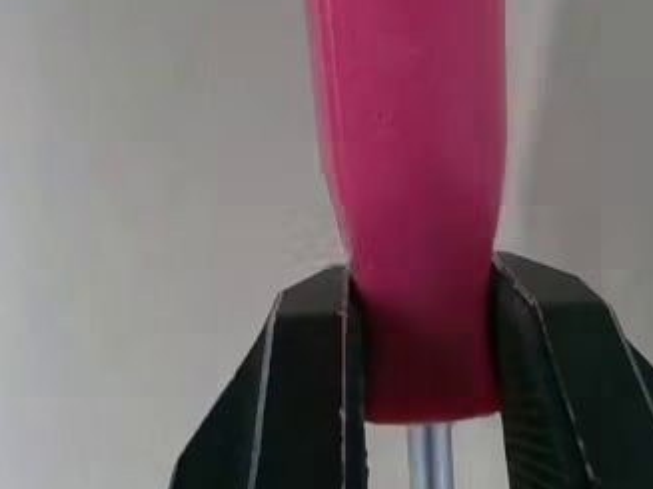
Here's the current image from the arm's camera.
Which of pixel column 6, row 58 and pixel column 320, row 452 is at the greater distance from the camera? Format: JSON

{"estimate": "pixel column 6, row 58"}

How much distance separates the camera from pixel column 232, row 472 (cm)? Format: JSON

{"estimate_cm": 6}

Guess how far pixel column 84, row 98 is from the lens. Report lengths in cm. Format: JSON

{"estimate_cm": 13}

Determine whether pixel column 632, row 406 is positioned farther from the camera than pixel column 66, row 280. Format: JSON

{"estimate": false}

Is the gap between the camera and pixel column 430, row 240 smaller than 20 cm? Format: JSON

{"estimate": true}

